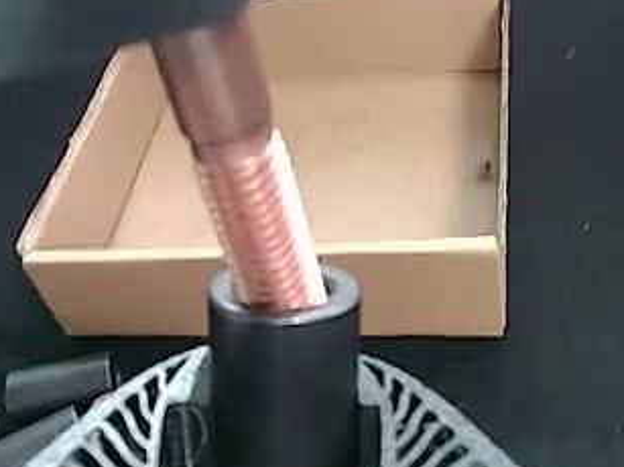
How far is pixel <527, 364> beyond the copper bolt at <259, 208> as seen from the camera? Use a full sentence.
Pixel <527, 364> sits deeper in the scene than the copper bolt at <259, 208>, by 0.202 m.
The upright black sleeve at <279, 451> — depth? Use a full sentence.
The distance from the camera to the upright black sleeve at <279, 451> is 0.116 m.
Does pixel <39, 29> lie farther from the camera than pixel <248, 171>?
No.
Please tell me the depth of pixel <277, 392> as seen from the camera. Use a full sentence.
Along the camera's viewing axis, pixel <277, 392> is 0.112 m out.
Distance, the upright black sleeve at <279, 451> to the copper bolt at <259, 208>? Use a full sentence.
The distance from the upright black sleeve at <279, 451> to the copper bolt at <259, 208> is 0.033 m.
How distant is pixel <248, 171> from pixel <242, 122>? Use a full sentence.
Pixel <242, 122> and pixel <248, 171> are 0.006 m apart.
